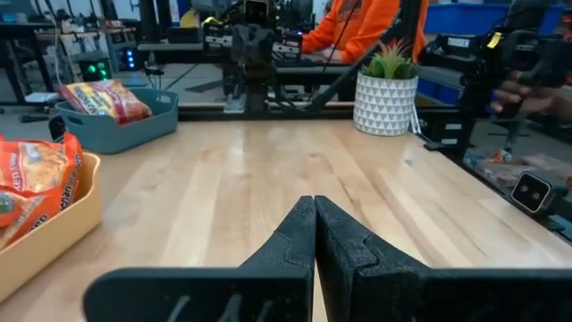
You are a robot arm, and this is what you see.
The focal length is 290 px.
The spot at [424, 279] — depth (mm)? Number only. 35
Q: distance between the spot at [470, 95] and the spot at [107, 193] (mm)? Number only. 880
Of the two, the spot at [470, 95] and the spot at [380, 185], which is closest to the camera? spot at [380, 185]
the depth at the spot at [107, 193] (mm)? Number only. 411
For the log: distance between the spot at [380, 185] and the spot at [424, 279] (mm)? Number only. 433
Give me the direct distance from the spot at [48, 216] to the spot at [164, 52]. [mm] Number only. 882
